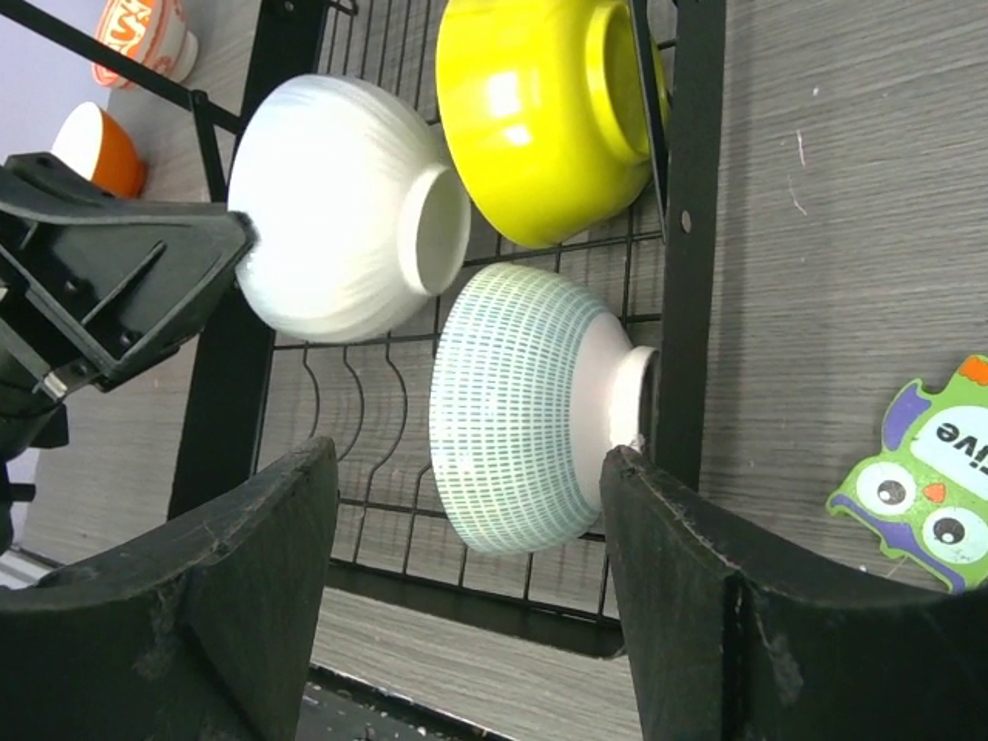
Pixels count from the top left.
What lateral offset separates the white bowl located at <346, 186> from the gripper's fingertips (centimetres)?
left by 5 centimetres
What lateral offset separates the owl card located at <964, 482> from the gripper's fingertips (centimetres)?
right by 15 centimetres
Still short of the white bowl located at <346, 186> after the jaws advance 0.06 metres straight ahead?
yes
